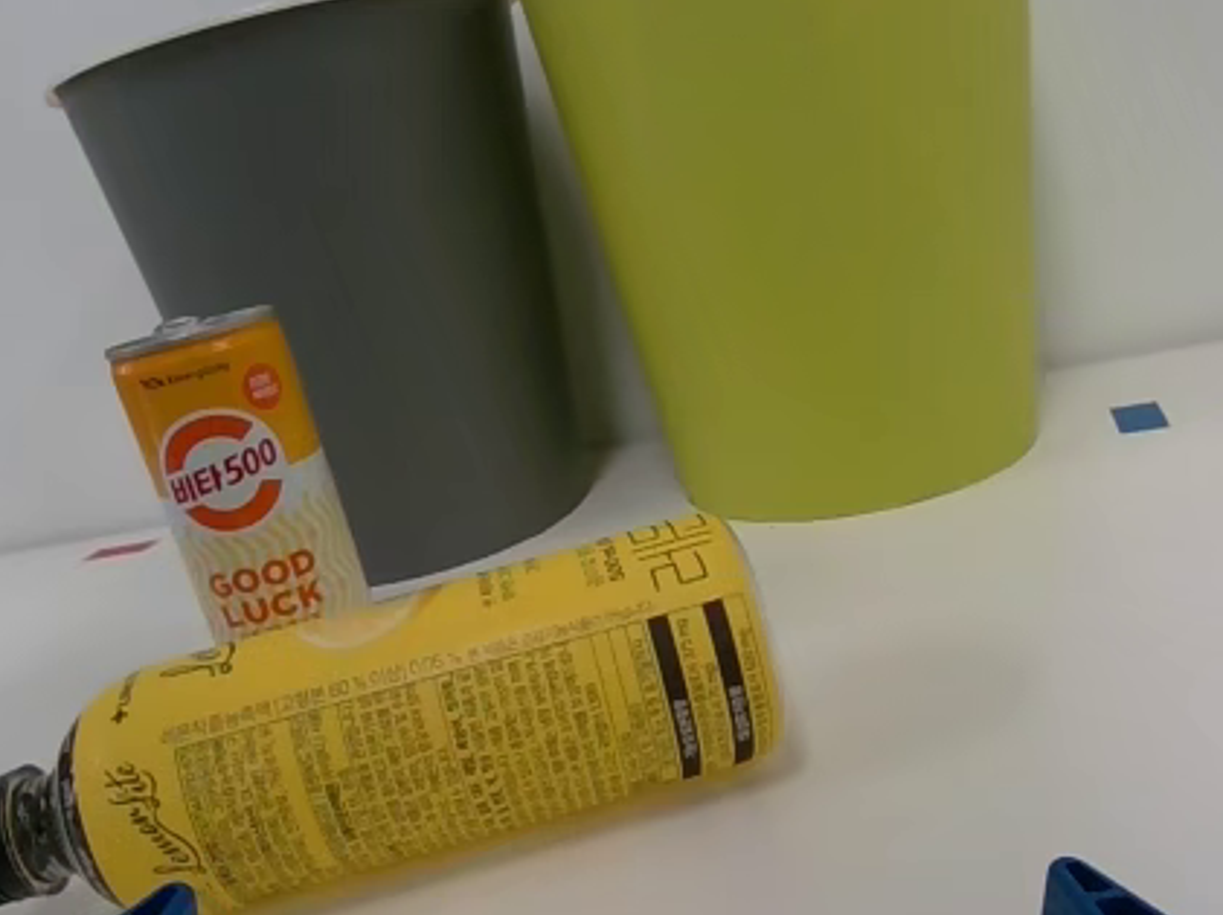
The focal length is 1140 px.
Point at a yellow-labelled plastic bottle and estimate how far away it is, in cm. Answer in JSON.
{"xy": [411, 724], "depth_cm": 25.6}
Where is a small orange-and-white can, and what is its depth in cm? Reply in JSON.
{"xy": [233, 486], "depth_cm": 33.6}
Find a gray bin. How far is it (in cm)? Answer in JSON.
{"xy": [370, 239], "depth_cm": 44.7}
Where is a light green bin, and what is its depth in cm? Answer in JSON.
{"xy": [817, 152], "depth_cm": 38.9}
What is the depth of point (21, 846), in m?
0.27
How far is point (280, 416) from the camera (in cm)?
34.0
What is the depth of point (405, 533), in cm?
49.5
